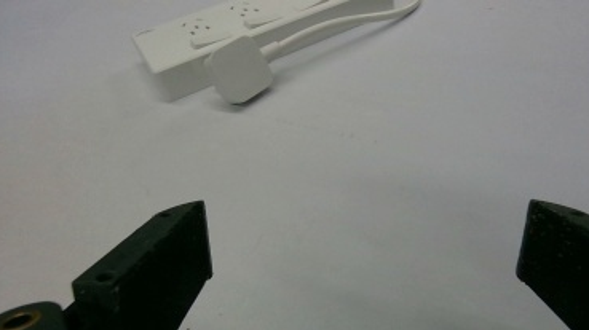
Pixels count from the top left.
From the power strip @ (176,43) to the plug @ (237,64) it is 7.7cm.
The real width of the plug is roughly 3.9cm.
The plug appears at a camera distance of 22.5cm.
